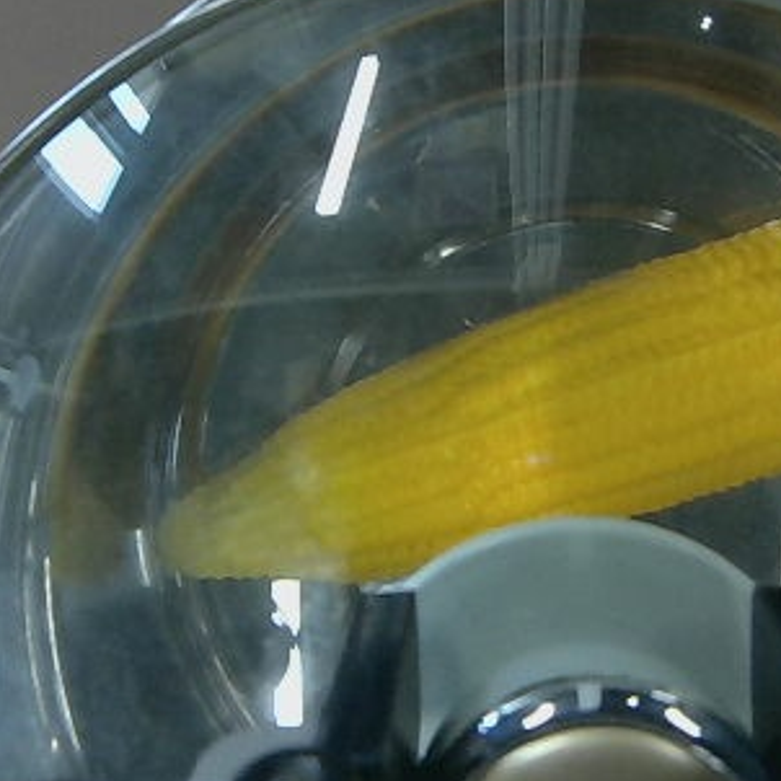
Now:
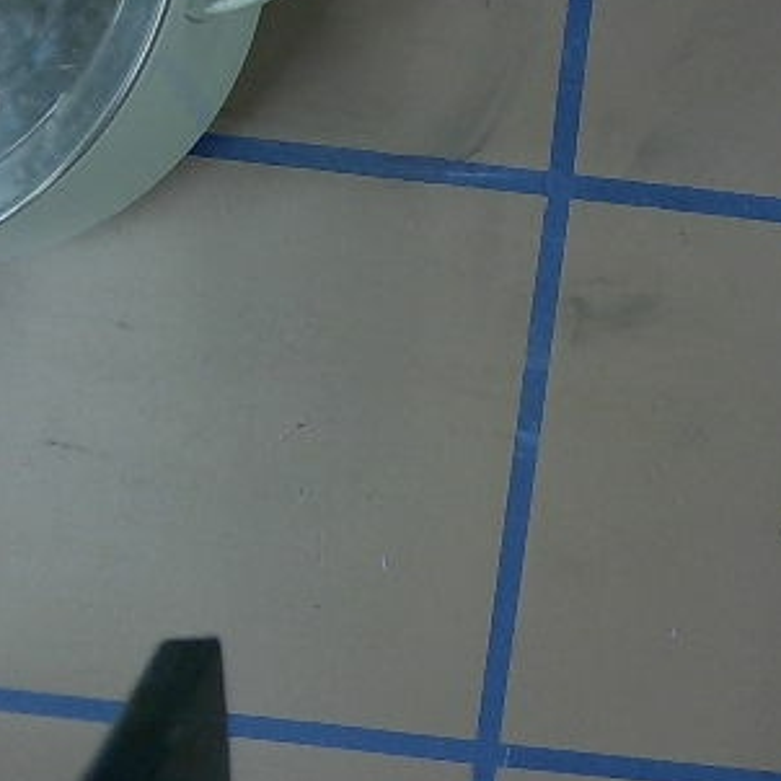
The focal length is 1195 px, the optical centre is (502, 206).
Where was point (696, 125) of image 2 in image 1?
out of view
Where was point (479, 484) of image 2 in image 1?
out of view
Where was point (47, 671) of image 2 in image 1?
out of view
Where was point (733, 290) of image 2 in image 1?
out of view
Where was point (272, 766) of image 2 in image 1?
out of view
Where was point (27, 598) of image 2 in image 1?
out of view
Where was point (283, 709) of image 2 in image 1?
out of view
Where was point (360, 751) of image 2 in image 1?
out of view
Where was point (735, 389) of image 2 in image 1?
out of view
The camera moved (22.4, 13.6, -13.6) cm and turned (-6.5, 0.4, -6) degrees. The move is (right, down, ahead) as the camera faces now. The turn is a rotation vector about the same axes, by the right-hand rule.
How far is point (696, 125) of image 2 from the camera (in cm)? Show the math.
In image 1: out of view, so can't triangulate
Depth by eye: about 47.9 cm
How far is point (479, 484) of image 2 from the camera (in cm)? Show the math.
In image 1: out of view, so can't triangulate
Depth by eye: about 48.9 cm
